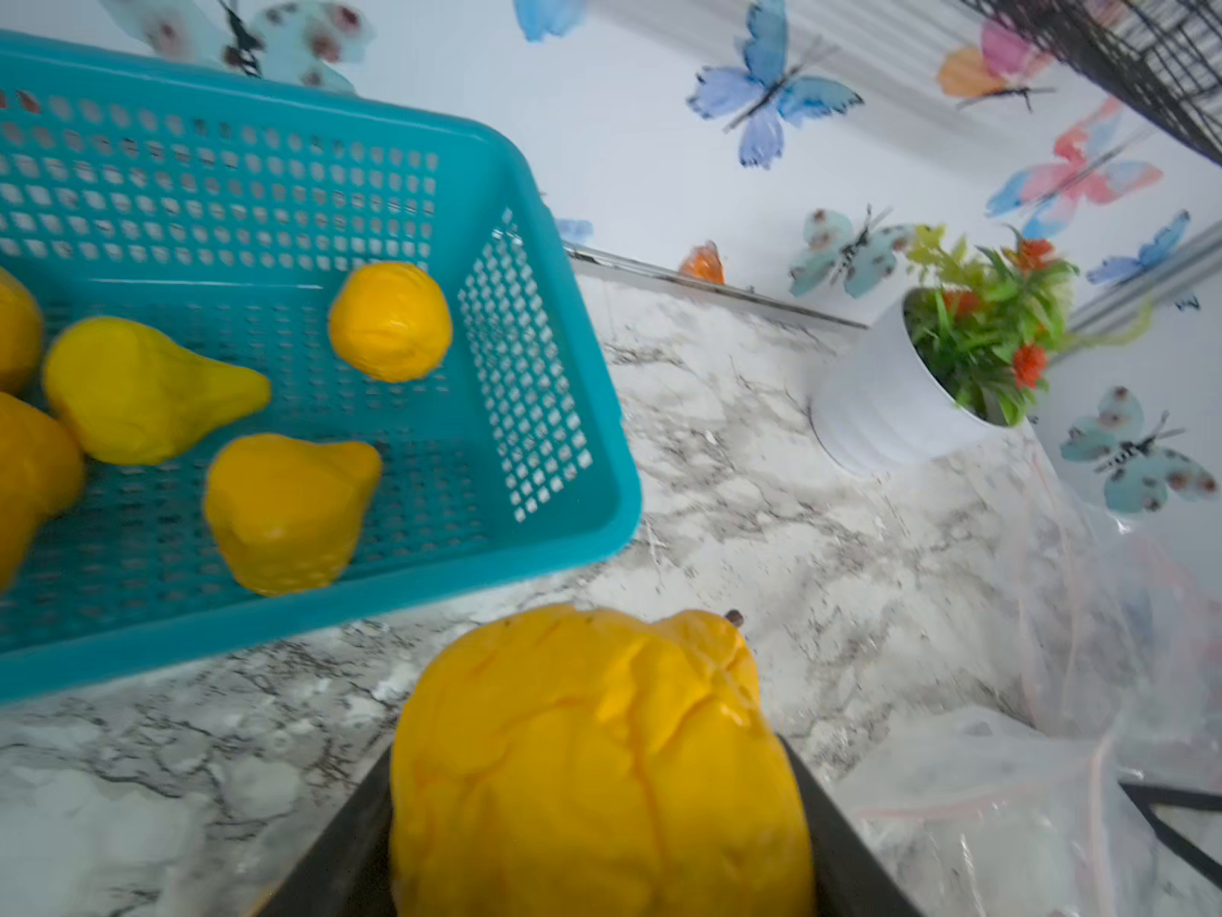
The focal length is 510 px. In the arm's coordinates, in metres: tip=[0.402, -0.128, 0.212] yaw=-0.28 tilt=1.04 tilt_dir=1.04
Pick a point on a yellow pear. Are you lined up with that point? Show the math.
Yellow pear: at (141, 396)
Where the gripper would land, going straight down: (568, 758)
Offset right in the image ≈ -0.147 m
Offset up in the image ≈ 0.140 m
Image right, in the arm's axes = (cos(yaw), sin(yaw)) = (cos(-0.28), sin(-0.28)) = (0.961, -0.276)
Image up, in the arm's axes = (-sin(yaw), cos(yaw)) = (0.276, 0.961)
Move = offset right × image right + offset up × image up = -0.147 × (0.961, -0.276) + 0.140 × (0.276, 0.961) = (-0.103, 0.175) m
New position = tip + move = (0.402, -0.128) + (-0.103, 0.175) = (0.299, 0.047) m
Length of the move = √((-0.103)² + 0.175²) = 0.203 m
Lined up (within 0.02 m)? 0.203 ≥ 0.02, so no
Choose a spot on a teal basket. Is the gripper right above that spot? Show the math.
Teal basket: at (182, 199)
Where the gripper would land, going straight down: (568, 758)
Offset right in the image ≈ -0.168 m
Offset up in the image ≈ 0.256 m
Image right, in the arm's axes = (cos(yaw), sin(yaw)) = (cos(-0.28), sin(-0.28)) = (0.961, -0.276)
Image up, in the arm's axes = (-sin(yaw), cos(yaw)) = (0.276, 0.961)
Move = offset right × image right + offset up × image up = -0.168 × (0.961, -0.276) + 0.256 × (0.276, 0.961) = (-0.091, 0.292) m
New position = tip + move = (0.402, -0.128) + (-0.091, 0.292) = (0.311, 0.164) m
Length of the move = √((-0.091)² + 0.292²) = 0.306 m
Lined up (within 0.02 m)? 0.306 ≥ 0.02, so no
